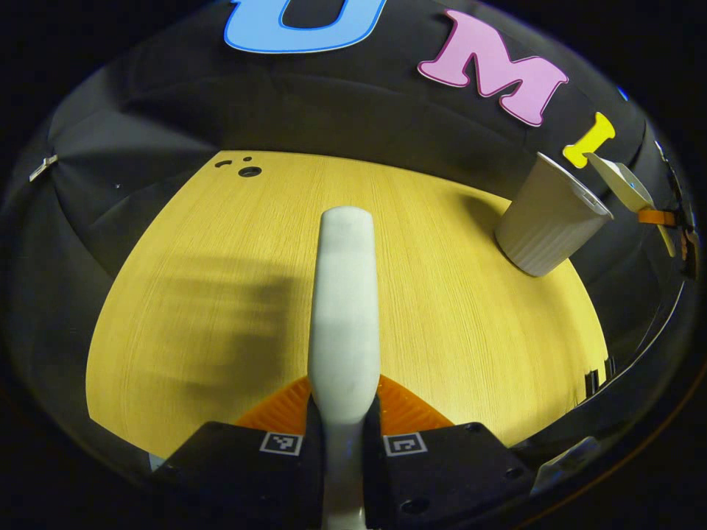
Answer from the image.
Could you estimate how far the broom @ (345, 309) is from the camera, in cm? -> 11.5 cm
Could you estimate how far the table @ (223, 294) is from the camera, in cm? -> 26.9 cm
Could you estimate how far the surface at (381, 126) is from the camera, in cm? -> 45.4 cm
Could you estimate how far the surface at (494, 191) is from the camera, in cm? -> 60.8 cm
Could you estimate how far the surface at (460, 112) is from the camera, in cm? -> 38.7 cm
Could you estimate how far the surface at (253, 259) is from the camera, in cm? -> 31.5 cm
